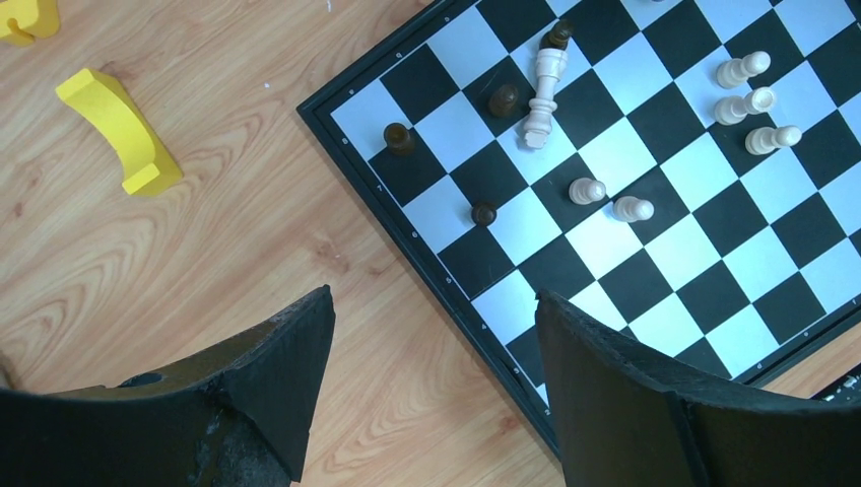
**Question:** What is the separation between the fingertips and the chessboard at pixel (722,279) in cm?
**Answer:** 21.8 cm.

